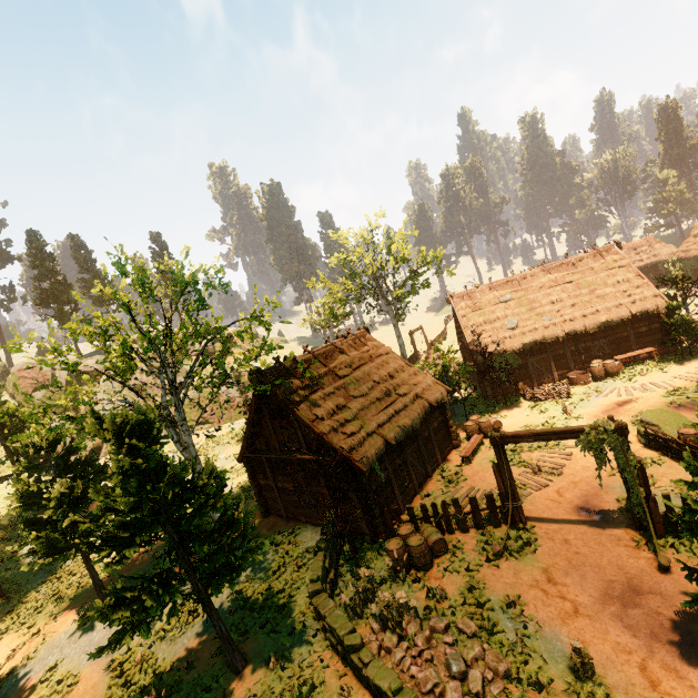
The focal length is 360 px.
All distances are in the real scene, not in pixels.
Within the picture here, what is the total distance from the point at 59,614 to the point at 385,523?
16.2 m

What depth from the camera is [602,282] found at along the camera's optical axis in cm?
2494

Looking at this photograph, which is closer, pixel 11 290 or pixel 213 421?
pixel 213 421

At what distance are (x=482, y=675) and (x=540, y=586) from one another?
3.26 m

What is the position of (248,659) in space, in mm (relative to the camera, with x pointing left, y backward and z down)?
(3136, -10998, 9684)

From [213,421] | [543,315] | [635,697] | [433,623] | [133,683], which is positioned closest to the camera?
[635,697]

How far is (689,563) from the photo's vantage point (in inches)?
370

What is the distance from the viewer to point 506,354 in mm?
24986

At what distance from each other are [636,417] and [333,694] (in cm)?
1709

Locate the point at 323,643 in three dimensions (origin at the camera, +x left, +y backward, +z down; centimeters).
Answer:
(77, -1066, 889)

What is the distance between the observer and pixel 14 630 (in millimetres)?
16786

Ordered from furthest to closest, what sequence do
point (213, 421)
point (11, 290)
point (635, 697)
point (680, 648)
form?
1. point (11, 290)
2. point (213, 421)
3. point (680, 648)
4. point (635, 697)

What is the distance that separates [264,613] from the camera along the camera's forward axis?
41.3ft

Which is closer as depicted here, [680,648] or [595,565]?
[680,648]

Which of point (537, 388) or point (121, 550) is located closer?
point (121, 550)

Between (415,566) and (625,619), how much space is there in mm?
5762

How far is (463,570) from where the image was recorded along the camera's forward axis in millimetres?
11568

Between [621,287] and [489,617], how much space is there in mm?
23490

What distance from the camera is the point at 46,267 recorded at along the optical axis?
43.7 metres

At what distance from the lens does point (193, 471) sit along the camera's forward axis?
35.4 feet

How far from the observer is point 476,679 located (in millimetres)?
8080

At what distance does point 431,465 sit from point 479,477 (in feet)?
8.09

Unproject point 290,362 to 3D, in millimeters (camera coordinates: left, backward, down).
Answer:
(2870, -17379, 690)
